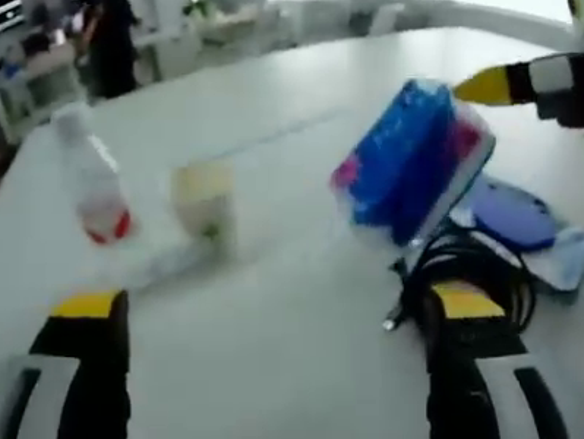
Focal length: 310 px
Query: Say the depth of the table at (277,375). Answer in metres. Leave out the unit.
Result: 0.207
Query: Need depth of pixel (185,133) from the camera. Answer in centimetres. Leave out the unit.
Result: 53.6
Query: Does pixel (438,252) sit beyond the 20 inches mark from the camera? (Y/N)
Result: N.
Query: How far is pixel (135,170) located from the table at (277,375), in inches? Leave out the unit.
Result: 15.3
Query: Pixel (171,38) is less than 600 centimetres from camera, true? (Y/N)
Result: Y.
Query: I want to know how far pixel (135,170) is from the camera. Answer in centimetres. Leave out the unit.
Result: 44.8
